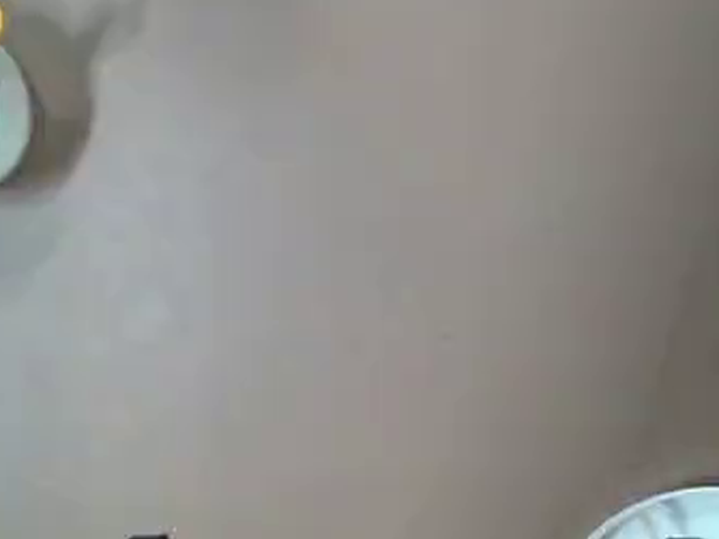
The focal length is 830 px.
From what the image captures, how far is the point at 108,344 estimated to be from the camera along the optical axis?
1.710ft

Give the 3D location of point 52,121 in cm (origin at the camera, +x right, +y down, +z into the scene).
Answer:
(-18.0, -8.9, 51.9)

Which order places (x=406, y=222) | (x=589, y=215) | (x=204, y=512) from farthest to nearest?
(x=204, y=512), (x=406, y=222), (x=589, y=215)

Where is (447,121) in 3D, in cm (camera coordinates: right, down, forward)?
(4.8, -8.0, 44.7)

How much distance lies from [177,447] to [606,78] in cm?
32.6

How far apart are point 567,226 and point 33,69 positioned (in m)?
0.329

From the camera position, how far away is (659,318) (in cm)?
42.1

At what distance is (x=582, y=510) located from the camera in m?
0.443

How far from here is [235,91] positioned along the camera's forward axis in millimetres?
482

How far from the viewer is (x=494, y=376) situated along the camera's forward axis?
1.480ft

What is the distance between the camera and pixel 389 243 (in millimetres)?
463

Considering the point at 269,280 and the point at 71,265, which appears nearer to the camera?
the point at 269,280

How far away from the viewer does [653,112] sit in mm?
413

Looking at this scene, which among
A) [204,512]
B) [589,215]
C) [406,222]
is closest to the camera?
[589,215]

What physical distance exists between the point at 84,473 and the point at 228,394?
110 millimetres

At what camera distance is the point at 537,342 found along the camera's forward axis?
1.451ft

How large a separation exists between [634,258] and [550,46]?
12.0cm

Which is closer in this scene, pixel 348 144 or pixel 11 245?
pixel 348 144

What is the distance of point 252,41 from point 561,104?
0.177 metres

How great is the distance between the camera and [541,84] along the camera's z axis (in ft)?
1.409

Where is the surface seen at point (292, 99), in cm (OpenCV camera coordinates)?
(-3.6, -9.5, 47.2)

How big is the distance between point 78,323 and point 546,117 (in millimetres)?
304

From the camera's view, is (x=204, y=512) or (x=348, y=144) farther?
(x=204, y=512)
